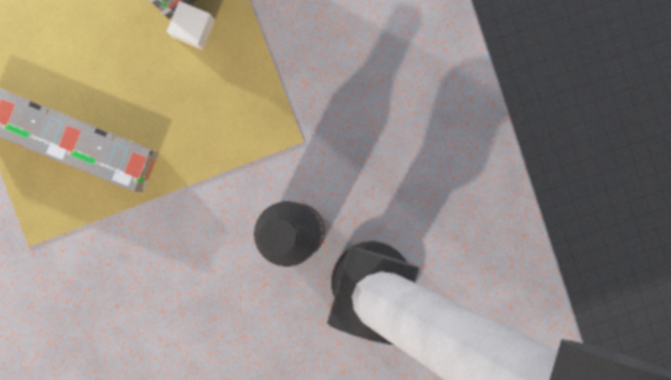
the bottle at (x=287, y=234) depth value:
31 inches
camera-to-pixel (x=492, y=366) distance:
21 inches
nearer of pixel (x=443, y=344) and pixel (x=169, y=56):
pixel (x=443, y=344)
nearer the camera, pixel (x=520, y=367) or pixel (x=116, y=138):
pixel (x=520, y=367)
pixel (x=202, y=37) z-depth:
39 inches
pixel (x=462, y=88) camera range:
40 inches
